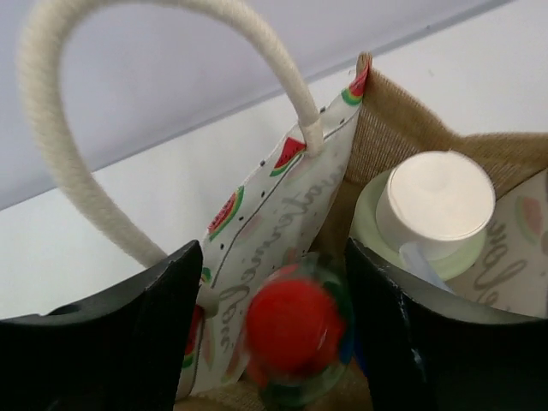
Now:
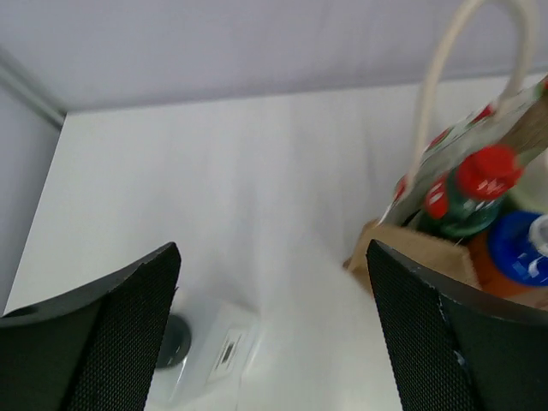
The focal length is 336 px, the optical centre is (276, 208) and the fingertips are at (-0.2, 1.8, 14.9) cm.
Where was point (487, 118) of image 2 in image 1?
[302, 154]
